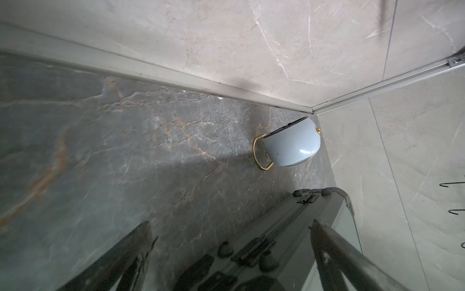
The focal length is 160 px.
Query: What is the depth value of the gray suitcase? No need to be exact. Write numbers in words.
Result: fifteen centimetres
